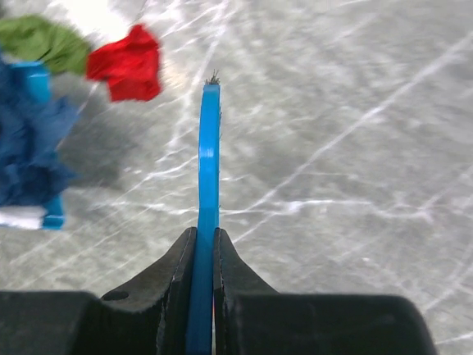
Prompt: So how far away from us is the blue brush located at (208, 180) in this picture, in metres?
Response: Approximately 0.141 m

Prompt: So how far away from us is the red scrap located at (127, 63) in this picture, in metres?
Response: Approximately 0.287 m

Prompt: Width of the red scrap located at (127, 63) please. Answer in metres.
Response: Approximately 0.066 m

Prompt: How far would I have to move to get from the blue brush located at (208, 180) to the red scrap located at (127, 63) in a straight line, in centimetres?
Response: Approximately 19.8 cm

